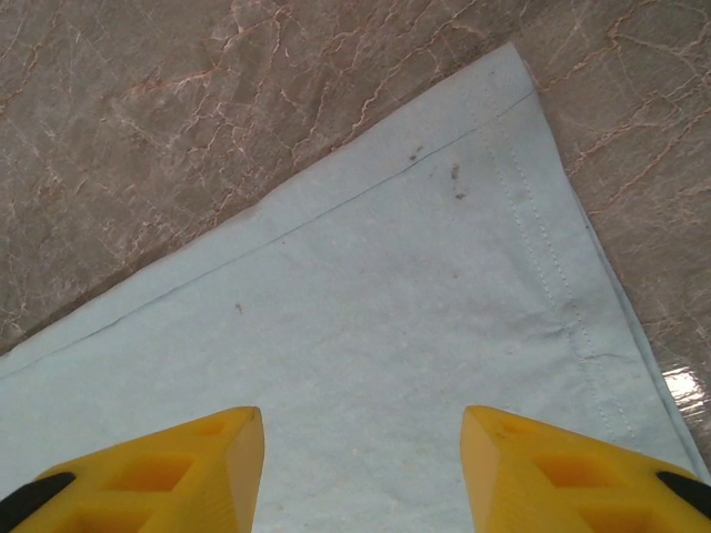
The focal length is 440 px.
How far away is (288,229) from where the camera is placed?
0.174 meters

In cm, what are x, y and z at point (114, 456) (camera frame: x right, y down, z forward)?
(-3.9, 3.1, 6.9)

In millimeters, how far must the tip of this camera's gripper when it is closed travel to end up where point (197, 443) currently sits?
35

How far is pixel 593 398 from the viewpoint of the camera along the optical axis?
0.162m

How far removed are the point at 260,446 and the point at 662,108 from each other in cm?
15.4

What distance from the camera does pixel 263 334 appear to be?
18.7 cm

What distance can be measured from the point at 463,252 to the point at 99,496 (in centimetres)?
13.1

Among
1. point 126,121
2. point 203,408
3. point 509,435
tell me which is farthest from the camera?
point 203,408

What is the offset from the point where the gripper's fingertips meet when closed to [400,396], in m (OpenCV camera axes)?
(0.016, 0.020, 0.086)

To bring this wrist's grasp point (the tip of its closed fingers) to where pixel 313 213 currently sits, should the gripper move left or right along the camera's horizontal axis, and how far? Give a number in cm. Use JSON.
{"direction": "left", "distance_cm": 1.8}

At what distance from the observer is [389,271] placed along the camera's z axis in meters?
0.168

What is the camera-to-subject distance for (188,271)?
18.8 cm

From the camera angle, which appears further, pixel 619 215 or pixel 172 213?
pixel 172 213

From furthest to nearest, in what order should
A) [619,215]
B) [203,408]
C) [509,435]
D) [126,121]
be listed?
[203,408] → [126,121] → [619,215] → [509,435]

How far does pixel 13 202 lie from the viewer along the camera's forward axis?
0.202 meters

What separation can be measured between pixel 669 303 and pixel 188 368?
0.645 ft

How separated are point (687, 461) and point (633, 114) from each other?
127 millimetres

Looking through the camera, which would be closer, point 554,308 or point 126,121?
point 554,308

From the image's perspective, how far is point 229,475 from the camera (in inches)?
2.84

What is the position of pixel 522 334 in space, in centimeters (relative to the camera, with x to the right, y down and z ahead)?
(6.1, 2.7, 16.3)

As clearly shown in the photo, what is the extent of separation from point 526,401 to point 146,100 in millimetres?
194

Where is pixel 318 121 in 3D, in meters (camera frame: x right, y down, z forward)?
(-0.016, -0.053, 0.162)

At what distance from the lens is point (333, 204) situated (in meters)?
0.168

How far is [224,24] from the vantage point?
16.2 centimetres

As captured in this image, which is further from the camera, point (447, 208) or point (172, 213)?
point (172, 213)

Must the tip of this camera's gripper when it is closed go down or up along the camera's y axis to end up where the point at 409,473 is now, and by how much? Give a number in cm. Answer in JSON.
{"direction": "down", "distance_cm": 5.6}

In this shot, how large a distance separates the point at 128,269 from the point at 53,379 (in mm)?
80
